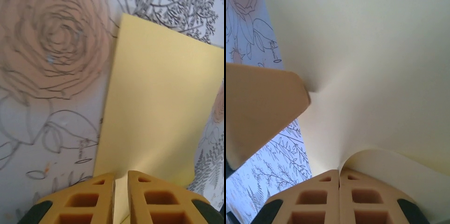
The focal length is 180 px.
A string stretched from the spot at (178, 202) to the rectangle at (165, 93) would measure 52 millimetres.
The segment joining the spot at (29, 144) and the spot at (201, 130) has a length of 125 millimetres.
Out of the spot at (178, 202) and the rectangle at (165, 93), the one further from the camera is the rectangle at (165, 93).
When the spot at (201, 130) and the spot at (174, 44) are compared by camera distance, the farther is the spot at (201, 130).
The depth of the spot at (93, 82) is 68 millimetres.
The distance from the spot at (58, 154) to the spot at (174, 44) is 71 millimetres.
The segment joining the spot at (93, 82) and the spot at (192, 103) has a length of 76 millimetres.
